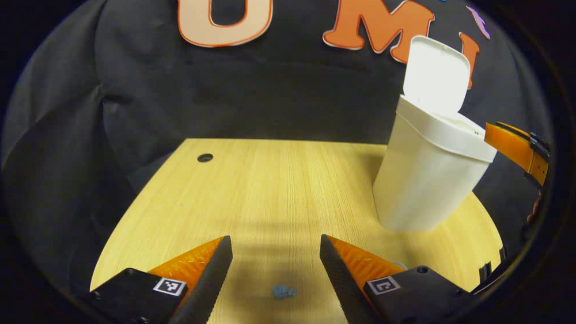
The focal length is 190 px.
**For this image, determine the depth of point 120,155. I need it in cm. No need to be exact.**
Roughly 40 cm.

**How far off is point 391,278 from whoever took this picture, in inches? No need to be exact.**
Roughly 3 in.

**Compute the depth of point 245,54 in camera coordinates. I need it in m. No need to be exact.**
Roughly 0.39 m.

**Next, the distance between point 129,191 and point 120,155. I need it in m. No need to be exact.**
Roughly 0.15 m.

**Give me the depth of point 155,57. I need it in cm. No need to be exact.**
Roughly 34 cm.

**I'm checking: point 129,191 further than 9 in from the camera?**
Yes.

